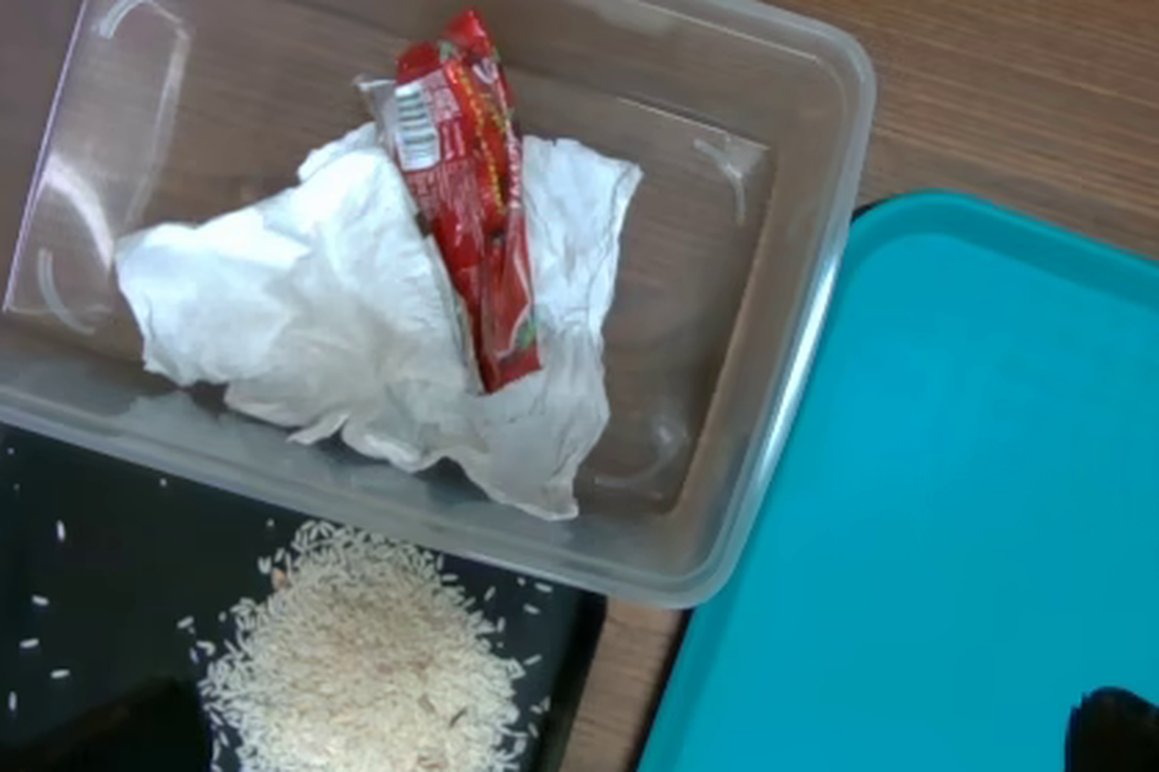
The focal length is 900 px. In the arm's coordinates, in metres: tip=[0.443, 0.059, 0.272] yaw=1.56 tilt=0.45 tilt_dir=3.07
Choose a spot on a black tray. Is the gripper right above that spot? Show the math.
Black tray: pixel (20, 516)
Where the gripper would land: (618, 481)
Gap right in the image: about -0.245 m
Gap up in the image: about -0.019 m
Image right, in the arm's axes = (cos(yaw), sin(yaw)) = (cos(1.56), sin(1.56)) = (0.011, 1.000)
Image up, in the arm's axes = (-sin(yaw), cos(yaw)) = (-1.000, 0.011)
Move = gap right * image right + gap up * image up = -0.245 * (0.011, 1.000) + (-0.019) * (-1.000, 0.011) = (0.016, -0.245) m
Goal = tip + move = (0.443, 0.059) + (0.016, -0.245) = (0.459, -0.186) m
Length of the move = sqrt(0.016^2 + (-0.245)^2) = 0.246 m
Lined up (within 0.02 m)? 0.246 >= 0.02, so no
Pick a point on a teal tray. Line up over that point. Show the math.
Teal tray: pixel (1121, 477)
Where the gripper would land: (618, 481)
Gap right in the image: about 0.210 m
Gap up in the image: about 0.004 m
Image right, in the arm's axes = (cos(yaw), sin(yaw)) = (cos(1.56), sin(1.56)) = (0.011, 1.000)
Image up, in the arm's axes = (-sin(yaw), cos(yaw)) = (-1.000, 0.011)
Move = gap right * image right + gap up * image up = 0.210 * (0.011, 1.000) + 0.004 * (-1.000, 0.011) = (-0.002, 0.210) m
Goal = tip + move = (0.443, 0.059) + (-0.002, 0.210) = (0.441, 0.269) m
Length of the move = sqrt((-0.002)^2 + 0.210^2) = 0.210 m
Already lined up (within 0.02 m)? 0.210 >= 0.02, so no
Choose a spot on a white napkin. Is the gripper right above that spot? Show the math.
White napkin: pixel (291, 297)
Where the gripper would land: (618, 481)
Gap right in the image: about -0.128 m
Gap up in the image: about 0.072 m
Image right, in the arm's axes = (cos(yaw), sin(yaw)) = (cos(1.56), sin(1.56)) = (0.011, 1.000)
Image up, in the arm's axes = (-sin(yaw), cos(yaw)) = (-1.000, 0.011)
Move = gap right * image right + gap up * image up = -0.128 * (0.011, 1.000) + 0.072 * (-1.000, 0.011) = (-0.073, -0.127) m
Goal = tip + move = (0.443, 0.059) + (-0.073, -0.127) = (0.370, -0.068) m
Length of the move = sqrt((-0.073)^2 + (-0.127)^2) = 0.146 m
Lined up (within 0.02 m)? 0.146 >= 0.02, so no
